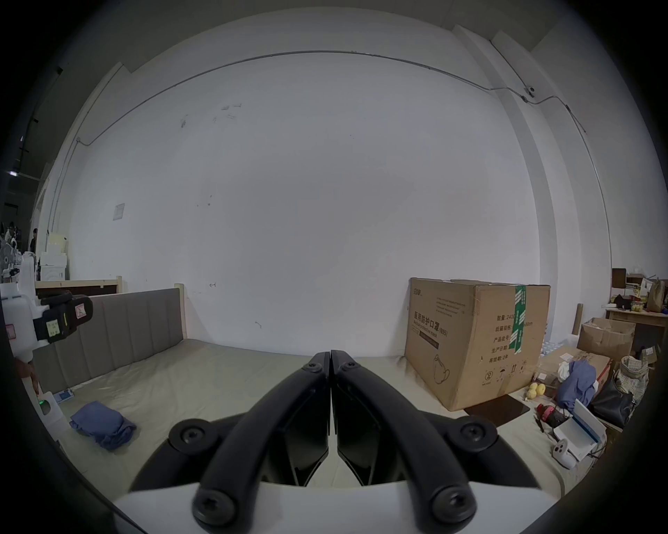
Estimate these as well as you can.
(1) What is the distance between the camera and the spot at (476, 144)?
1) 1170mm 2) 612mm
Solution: 1)
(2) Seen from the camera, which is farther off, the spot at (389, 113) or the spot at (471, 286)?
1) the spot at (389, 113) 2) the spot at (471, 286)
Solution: 1)
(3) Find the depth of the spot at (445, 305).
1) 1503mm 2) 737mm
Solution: 2)
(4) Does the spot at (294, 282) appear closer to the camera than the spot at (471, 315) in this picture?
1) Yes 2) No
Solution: 2)
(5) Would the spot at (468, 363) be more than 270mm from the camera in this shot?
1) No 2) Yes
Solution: 2)
